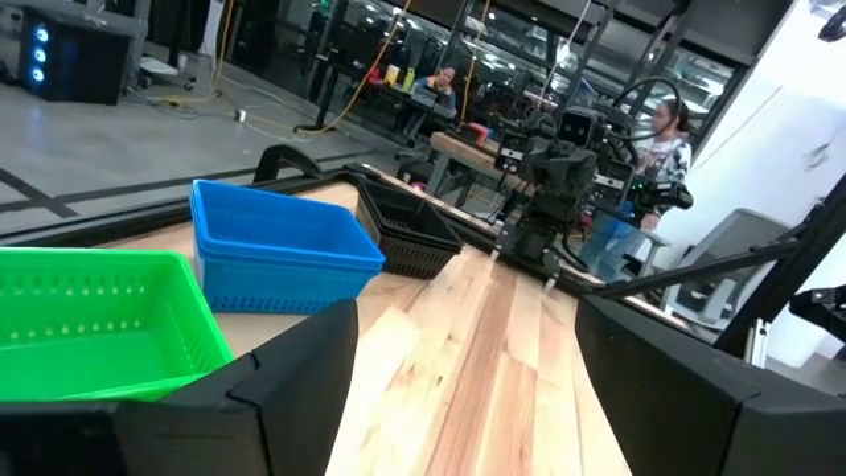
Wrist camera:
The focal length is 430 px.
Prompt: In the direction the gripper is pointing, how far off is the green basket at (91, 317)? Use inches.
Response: ~5.8 inches

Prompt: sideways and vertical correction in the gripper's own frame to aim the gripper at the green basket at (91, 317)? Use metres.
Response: Left 0.232 metres / down 0.087 metres

